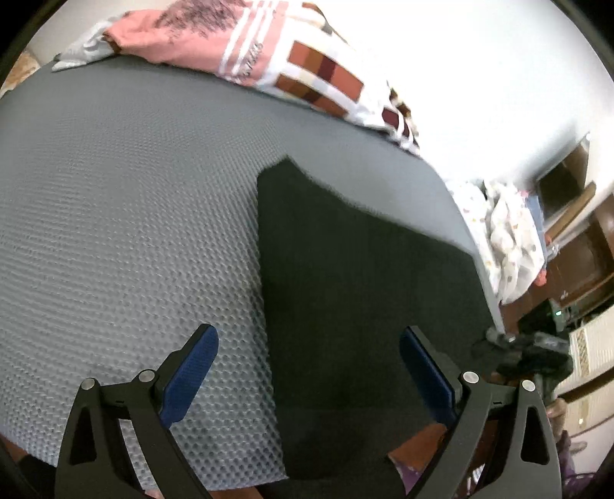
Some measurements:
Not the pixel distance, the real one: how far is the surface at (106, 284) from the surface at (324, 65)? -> It's about 435 mm.
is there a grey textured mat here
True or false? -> true
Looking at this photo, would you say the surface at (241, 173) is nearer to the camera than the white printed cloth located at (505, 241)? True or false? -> true
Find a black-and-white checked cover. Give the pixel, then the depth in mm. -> I don't see the black-and-white checked cover anywhere in the frame.
